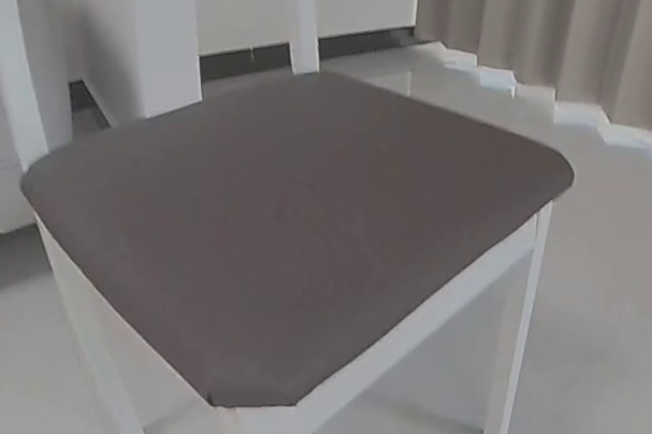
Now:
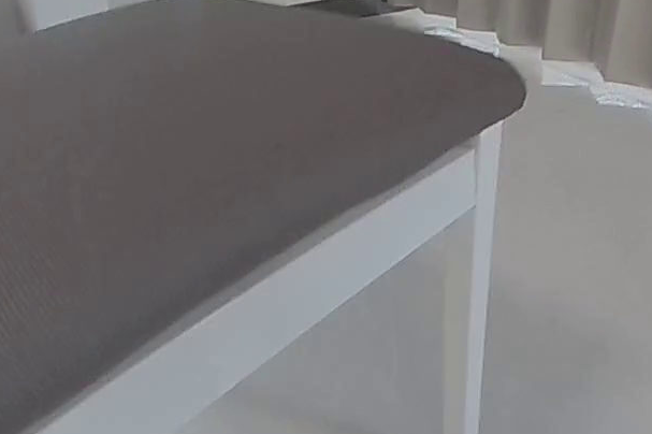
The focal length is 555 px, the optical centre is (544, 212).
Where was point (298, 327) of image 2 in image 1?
[443, 319]
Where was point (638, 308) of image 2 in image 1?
[634, 323]
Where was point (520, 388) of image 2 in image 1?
[540, 381]
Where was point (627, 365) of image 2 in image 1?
[624, 367]
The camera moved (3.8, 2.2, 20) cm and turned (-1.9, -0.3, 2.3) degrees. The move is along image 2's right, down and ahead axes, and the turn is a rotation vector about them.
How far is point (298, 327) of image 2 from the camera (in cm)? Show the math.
Match in image 1: (443, 319)
Lens distortion: too large to triangulate
Depth by eye ≈ 24.1 cm
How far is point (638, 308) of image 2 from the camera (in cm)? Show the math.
Match in image 1: (634, 323)
Lens distortion: small
Without the rotation = (634, 323) rotated by (1.9, 0.3, -2.3) degrees = (640, 300)
Shift in y = 300 − 308 = -8 px, too small to triangulate
Depth by eye ≈ 82.7 cm
